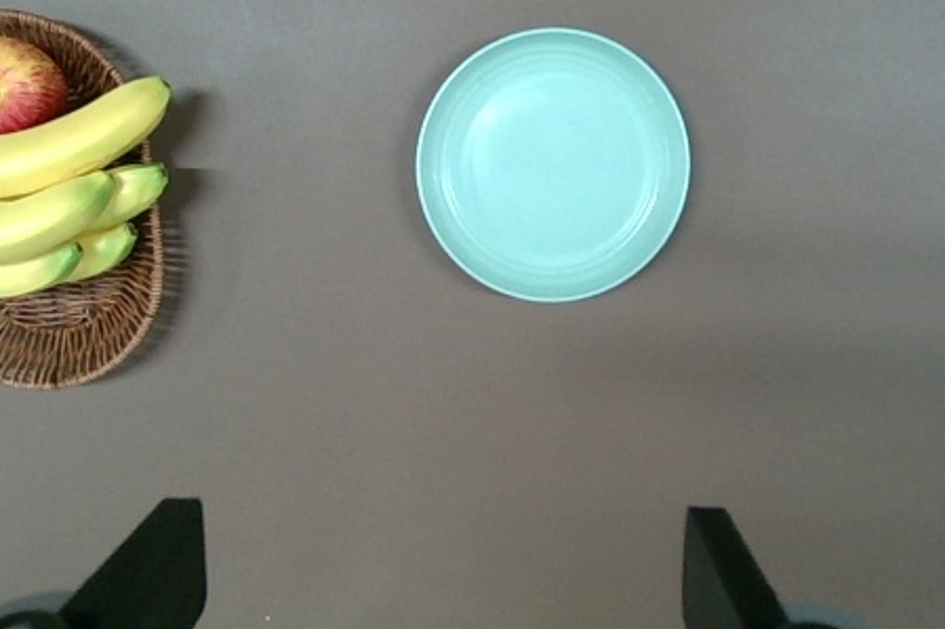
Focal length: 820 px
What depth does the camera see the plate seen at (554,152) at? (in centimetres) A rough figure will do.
Estimated at 61 centimetres.
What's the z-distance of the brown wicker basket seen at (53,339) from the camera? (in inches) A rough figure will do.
I'd say 25 inches.
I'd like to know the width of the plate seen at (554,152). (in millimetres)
It measures about 197 millimetres.
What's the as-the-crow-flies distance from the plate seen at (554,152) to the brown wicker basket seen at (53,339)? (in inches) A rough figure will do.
I get 16 inches.
